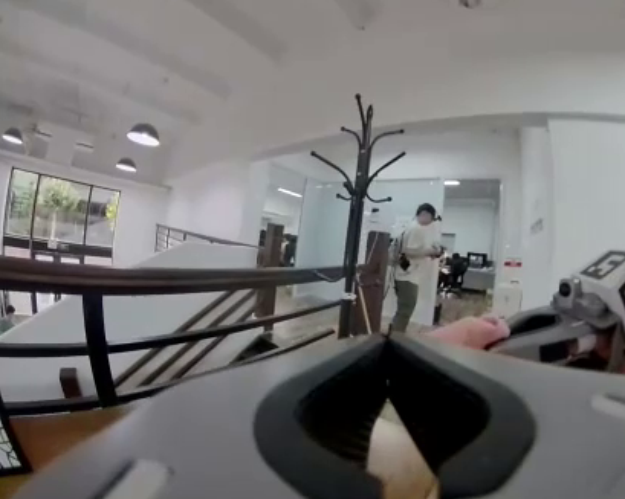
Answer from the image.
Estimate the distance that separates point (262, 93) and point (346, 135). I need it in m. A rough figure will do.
2.0 meters
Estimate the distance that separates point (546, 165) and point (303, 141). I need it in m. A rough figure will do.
2.3 meters
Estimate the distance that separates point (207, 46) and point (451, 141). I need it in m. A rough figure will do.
4.0 meters
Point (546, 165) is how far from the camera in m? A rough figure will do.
1.0 meters
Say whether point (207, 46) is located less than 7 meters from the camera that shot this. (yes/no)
yes
